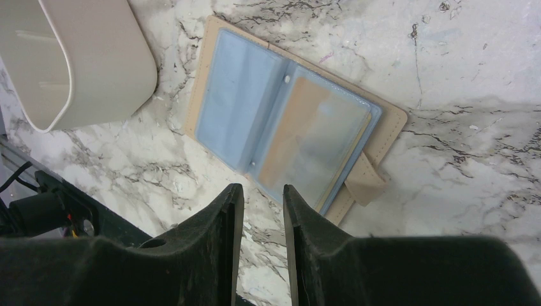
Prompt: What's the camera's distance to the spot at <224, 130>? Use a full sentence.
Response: The spot at <224, 130> lies at roughly 8.5 in from the camera.

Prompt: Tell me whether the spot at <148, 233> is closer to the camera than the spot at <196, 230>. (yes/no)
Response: no

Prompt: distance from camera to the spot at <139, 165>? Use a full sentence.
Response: The distance from the camera to the spot at <139, 165> comes out to 12.5 in.

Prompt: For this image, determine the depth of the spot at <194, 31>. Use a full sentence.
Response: Relative to the camera, the spot at <194, 31> sits at a depth of 8.9 in.

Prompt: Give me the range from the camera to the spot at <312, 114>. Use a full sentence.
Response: The scene depth at the spot at <312, 114> is 7.0 in.

